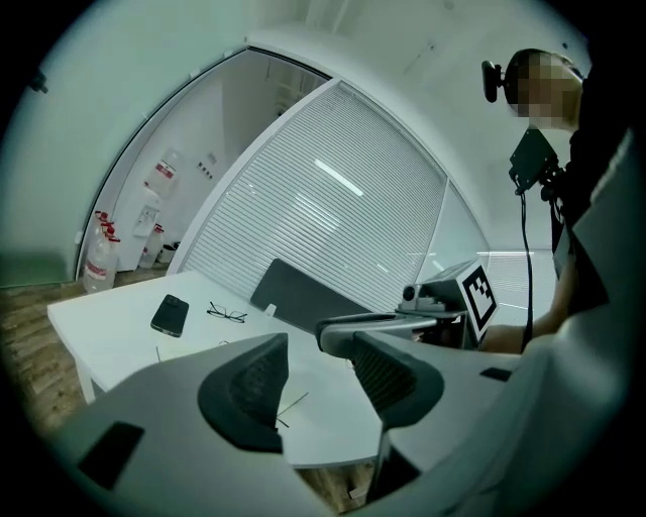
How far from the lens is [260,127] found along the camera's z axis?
220.4 centimetres

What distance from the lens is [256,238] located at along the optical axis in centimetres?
68.0

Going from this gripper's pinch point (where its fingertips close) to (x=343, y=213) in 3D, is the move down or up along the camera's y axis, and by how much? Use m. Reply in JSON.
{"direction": "up", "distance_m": 0.283}

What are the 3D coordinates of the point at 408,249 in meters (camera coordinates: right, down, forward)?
(0.579, -0.041, 0.924)

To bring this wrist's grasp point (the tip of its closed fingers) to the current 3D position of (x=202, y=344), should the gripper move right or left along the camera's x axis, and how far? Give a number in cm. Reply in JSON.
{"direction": "left", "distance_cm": 27.5}

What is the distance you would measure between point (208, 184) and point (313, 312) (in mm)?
2584

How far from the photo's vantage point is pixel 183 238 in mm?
557

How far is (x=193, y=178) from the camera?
1.543 meters

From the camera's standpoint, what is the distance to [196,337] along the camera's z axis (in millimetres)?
269

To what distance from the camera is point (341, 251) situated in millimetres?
794

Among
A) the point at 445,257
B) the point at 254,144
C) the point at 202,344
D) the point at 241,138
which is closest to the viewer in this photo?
the point at 202,344

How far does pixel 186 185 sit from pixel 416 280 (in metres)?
2.685

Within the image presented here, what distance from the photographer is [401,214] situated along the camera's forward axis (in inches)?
35.74

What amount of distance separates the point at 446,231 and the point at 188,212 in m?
3.198

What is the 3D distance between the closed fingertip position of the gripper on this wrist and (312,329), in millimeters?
669

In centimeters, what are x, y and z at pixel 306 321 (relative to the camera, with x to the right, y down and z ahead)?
(-6.8, 31.4, 69.3)

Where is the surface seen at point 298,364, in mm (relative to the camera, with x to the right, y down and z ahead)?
(-69, 335, 412)

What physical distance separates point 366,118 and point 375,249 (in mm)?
957

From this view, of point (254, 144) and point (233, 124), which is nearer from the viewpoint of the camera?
point (254, 144)

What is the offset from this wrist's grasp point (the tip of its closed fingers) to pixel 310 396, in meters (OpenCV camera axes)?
(-0.033, 0.289, 0.183)

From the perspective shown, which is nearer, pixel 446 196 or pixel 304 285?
pixel 304 285

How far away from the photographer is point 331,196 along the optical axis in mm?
777

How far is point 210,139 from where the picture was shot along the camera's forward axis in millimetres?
1388

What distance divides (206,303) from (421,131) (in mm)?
1916

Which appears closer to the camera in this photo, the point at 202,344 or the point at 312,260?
the point at 202,344

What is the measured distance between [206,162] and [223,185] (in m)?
1.787

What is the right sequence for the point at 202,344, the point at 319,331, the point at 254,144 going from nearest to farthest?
the point at 319,331 < the point at 202,344 < the point at 254,144
